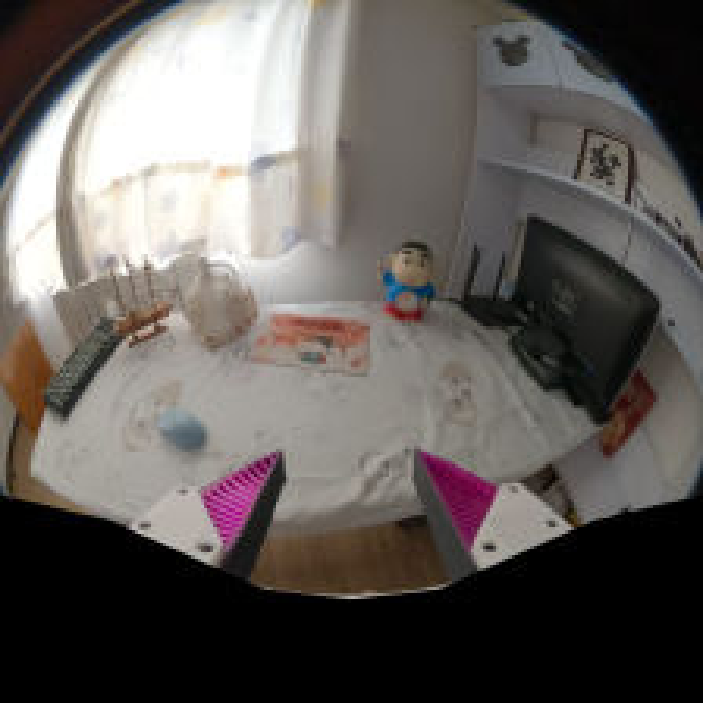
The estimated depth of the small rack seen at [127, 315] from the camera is 498 mm.
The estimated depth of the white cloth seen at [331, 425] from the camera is 462 mm.
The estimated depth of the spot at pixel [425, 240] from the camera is 923 mm.
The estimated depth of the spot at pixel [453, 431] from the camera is 471 mm.
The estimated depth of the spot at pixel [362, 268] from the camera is 954 mm.
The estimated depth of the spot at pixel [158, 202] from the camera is 583 mm.
